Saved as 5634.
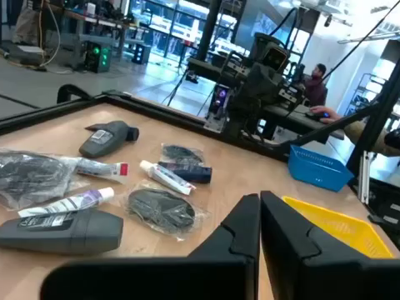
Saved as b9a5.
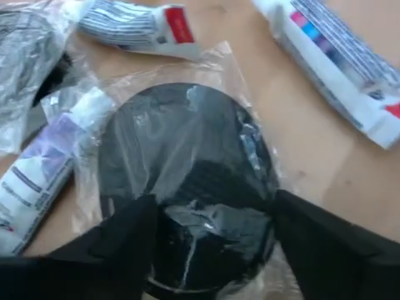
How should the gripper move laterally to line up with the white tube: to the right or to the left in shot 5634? left
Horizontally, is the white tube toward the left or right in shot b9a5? right
